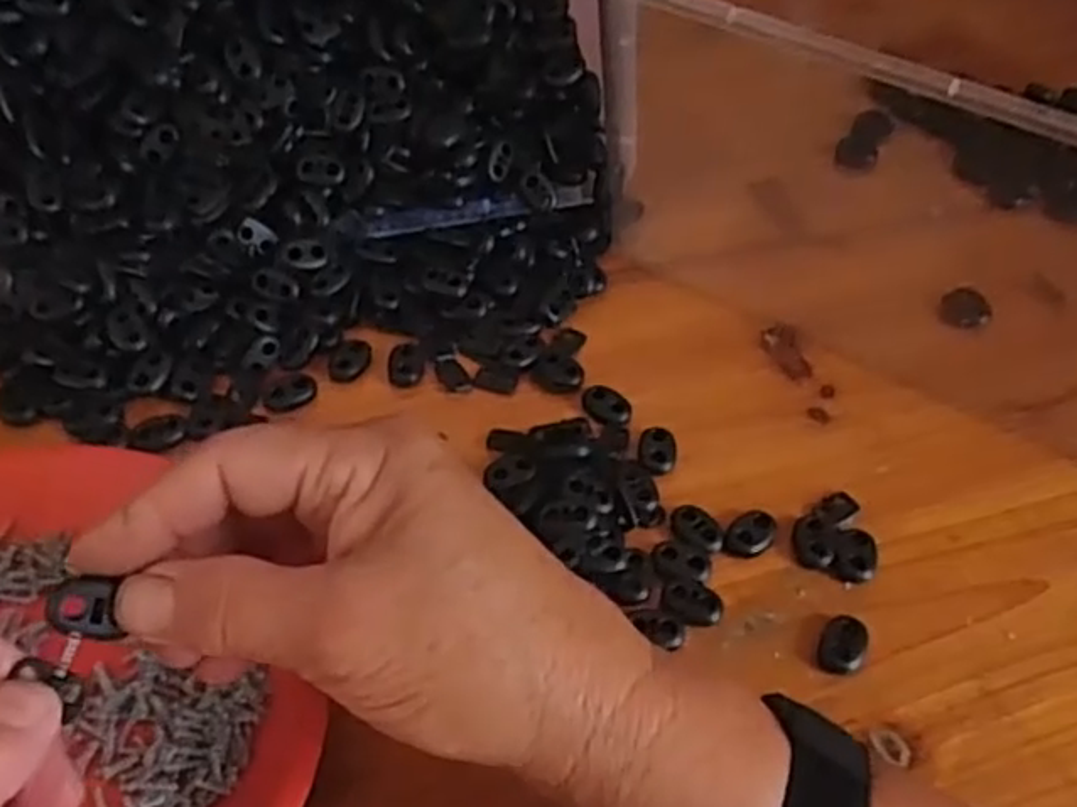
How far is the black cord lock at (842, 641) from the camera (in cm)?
34.7
